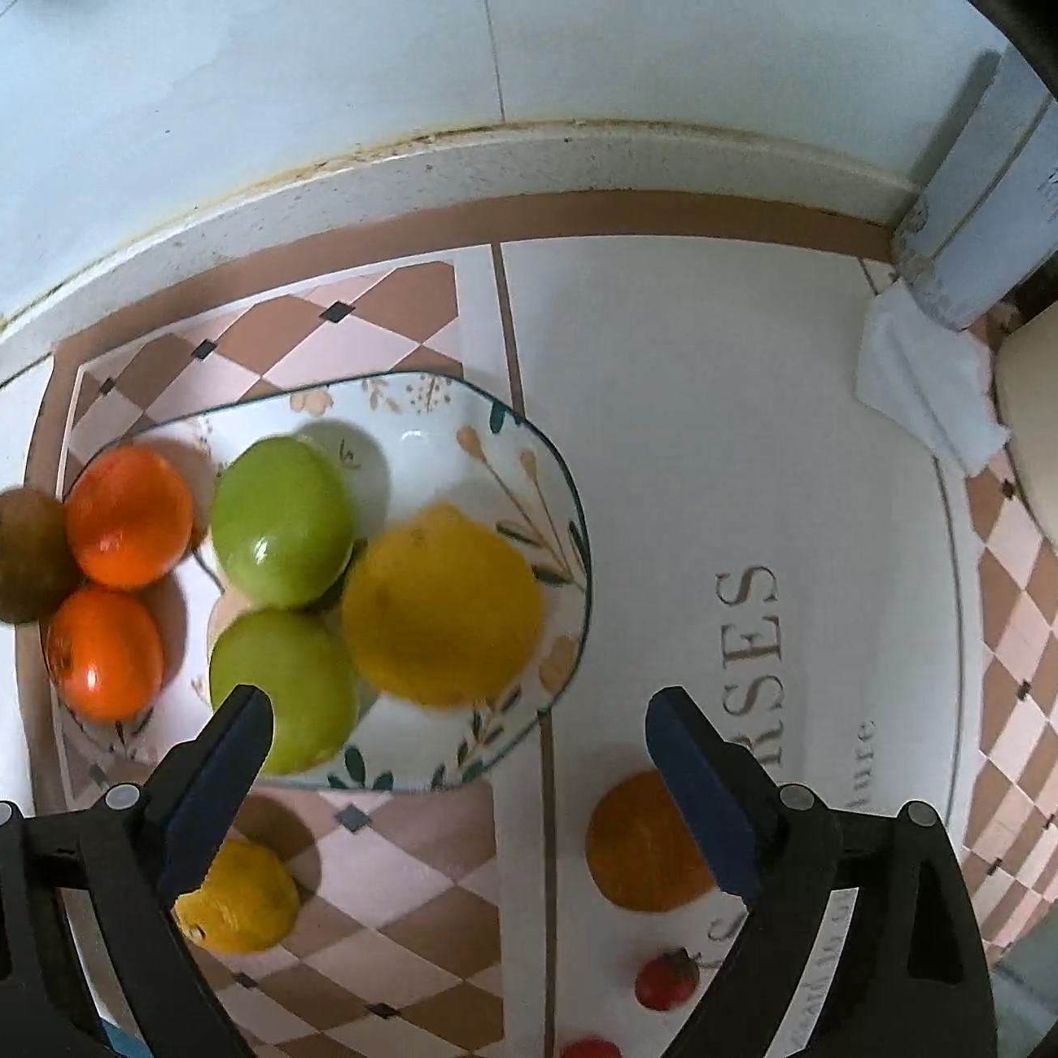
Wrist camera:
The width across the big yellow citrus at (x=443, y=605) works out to 6 cm.
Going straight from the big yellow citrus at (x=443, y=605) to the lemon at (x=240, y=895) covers 15 cm.
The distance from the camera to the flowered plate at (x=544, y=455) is 17 cm.
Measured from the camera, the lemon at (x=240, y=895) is 15 cm away.
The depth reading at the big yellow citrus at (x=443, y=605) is 13 cm.
